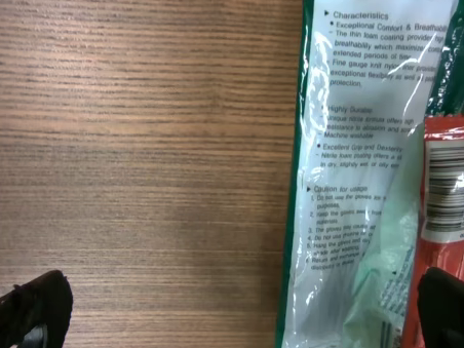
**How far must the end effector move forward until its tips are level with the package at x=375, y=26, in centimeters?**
6.4

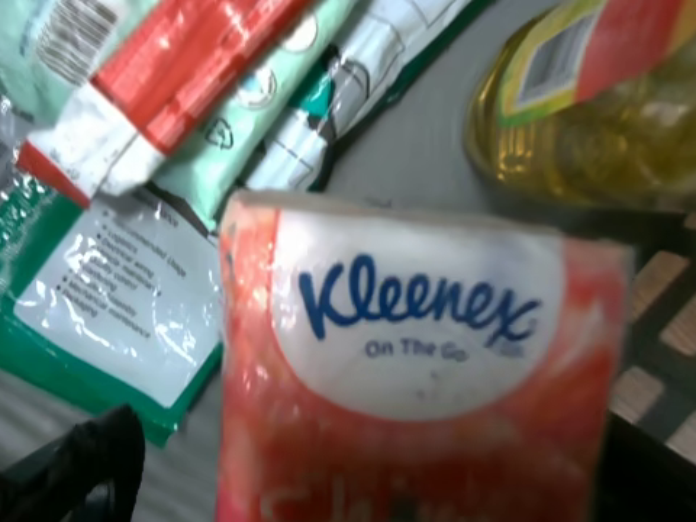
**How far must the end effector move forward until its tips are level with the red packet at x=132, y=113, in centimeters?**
5.9

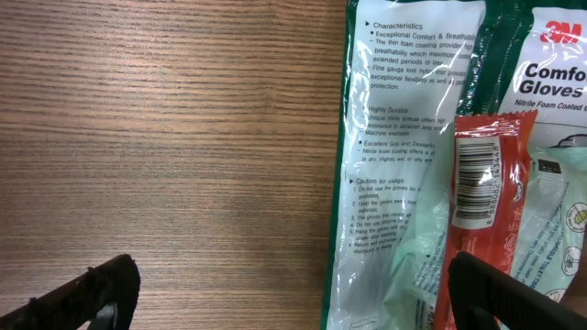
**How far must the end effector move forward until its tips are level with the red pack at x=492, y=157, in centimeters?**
1.9

